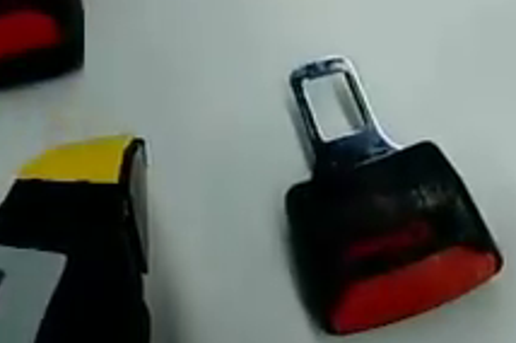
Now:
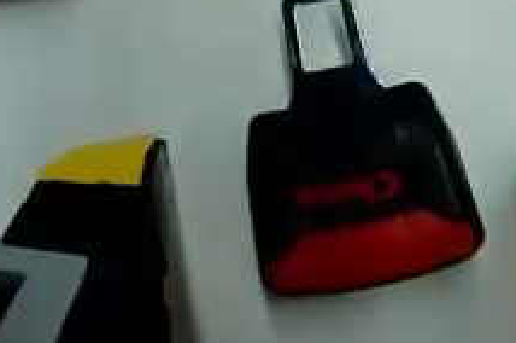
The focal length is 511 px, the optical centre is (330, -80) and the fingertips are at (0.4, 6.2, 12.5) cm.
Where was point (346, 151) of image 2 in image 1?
[376, 207]
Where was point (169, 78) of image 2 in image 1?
[187, 156]
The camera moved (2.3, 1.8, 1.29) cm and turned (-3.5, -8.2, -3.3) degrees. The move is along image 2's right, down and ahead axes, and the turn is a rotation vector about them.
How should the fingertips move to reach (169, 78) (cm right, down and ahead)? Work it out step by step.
In image 1: (187, 156)
Lens distortion: noticeable, but triangulation still works here
Corrected for the turn = (187, 156) rotated by (3.5, 8.2, 3.3) degrees = (254, 107)
Shift in x = 254 − 169 = 85 px
Pixels from centre = 254 − 330 = -76 px
Depth = (focal length × move right − pixels from centre × move ahead) / shift = (511 × 2.3 − (-76) × 1.29) / 85 = (1175.3 − (-98.04)) / 85 = 1273.34 / 85 = 15.0 cm
Right of the camera ≈ -5.1 cm
Down from the camera ≈ 5.0 cm
From the fingertips = (right, down, depth) − fingertips = (-5.1, 5.0, 15.0) − (0.4, 6.2, 12.5) = (-5.5, -1.2, 2.5) cm
If I closed now, would that point be between the fingertips? no
